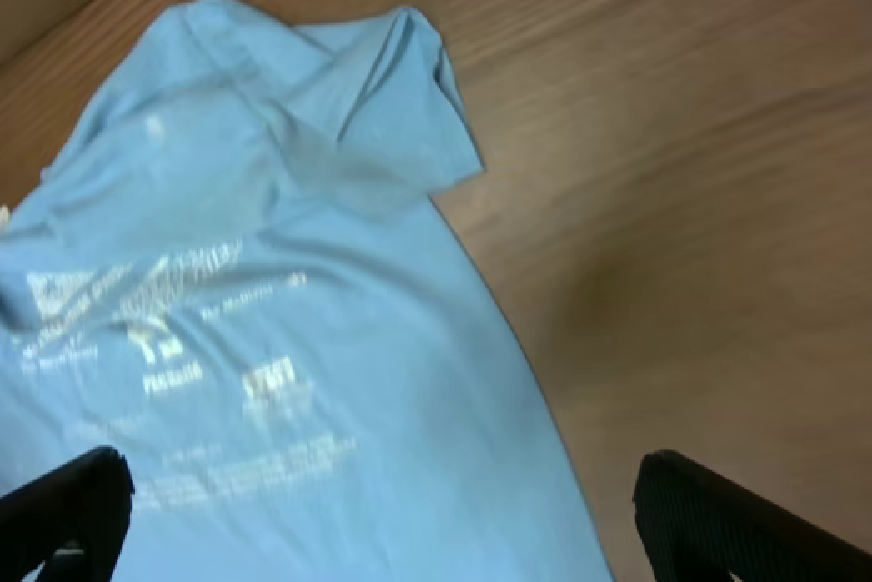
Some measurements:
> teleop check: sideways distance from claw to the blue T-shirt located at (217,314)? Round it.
Best guess: 12 centimeters left.
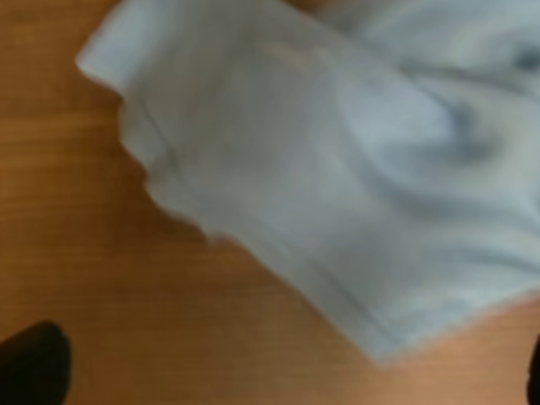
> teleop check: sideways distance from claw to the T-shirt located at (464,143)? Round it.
Best guess: 6 centimeters right.
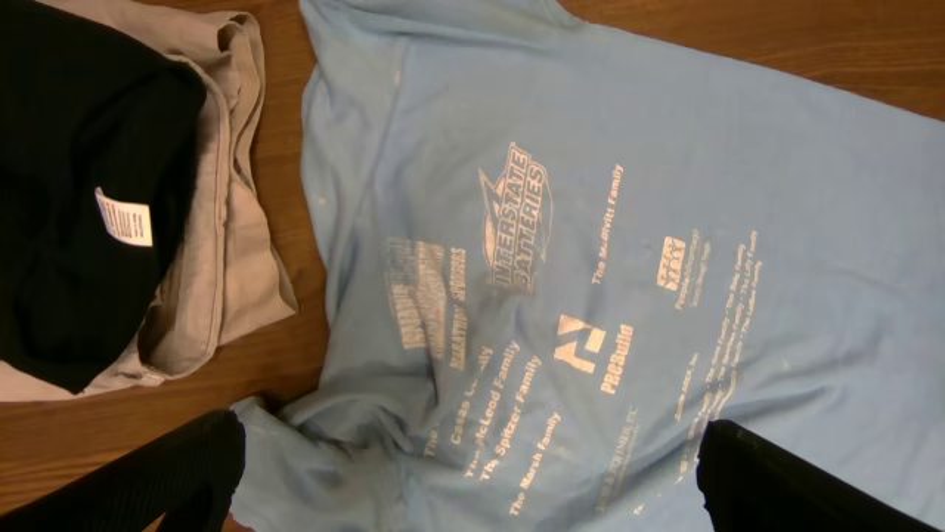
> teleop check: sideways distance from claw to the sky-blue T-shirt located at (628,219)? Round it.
Best guess: 12 centimeters right.
